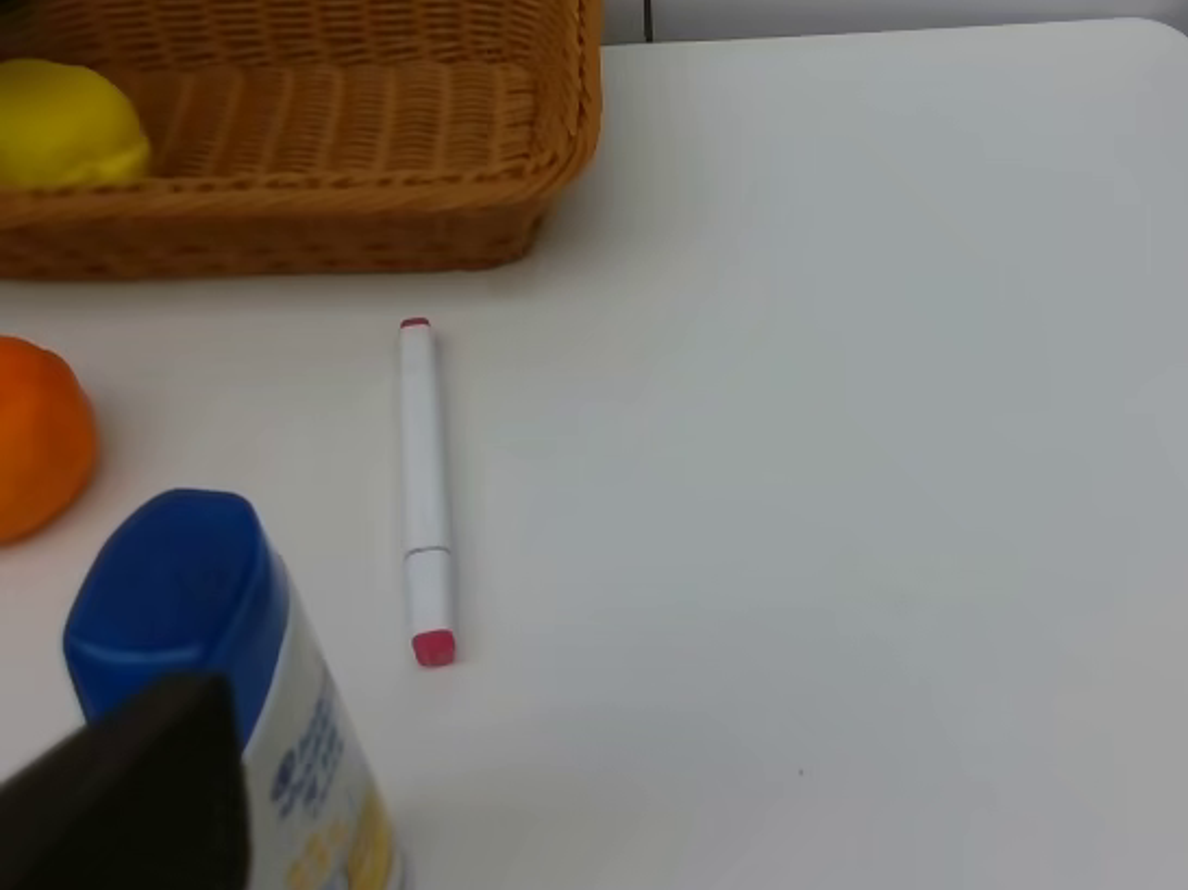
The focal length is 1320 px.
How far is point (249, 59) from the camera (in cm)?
63.2
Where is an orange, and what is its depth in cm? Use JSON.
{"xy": [51, 445], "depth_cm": 43.8}
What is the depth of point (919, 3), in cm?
68.7
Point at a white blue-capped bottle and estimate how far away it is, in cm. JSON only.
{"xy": [186, 588], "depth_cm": 25.0}
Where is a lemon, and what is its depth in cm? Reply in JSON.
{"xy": [70, 129], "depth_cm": 52.2}
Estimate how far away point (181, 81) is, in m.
0.63
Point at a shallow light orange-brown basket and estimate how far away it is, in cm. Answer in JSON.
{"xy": [360, 99], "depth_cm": 62.2}
